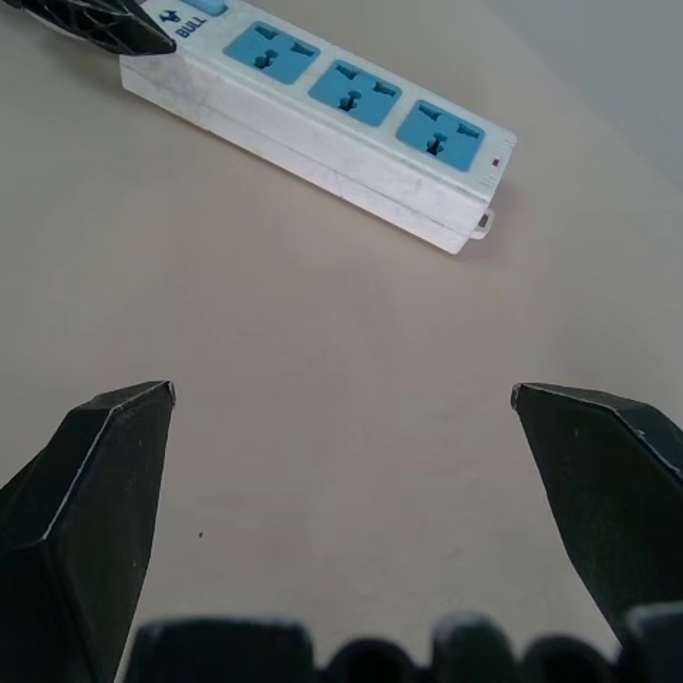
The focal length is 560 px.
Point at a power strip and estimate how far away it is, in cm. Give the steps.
Pixel: (387, 145)
Edge pixels: (175, 39), (491, 197)
Apparent size = sqrt((491 - 175)^2 + (197 - 39)^2) = 353 px
Actual size ≈ 15.0 cm
Distance from the camera = focal length * actual size / apparent size = 560 * 15.0 / 353 = 23.8 cm
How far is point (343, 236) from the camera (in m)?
0.259
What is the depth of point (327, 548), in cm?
18.2
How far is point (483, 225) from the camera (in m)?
0.278
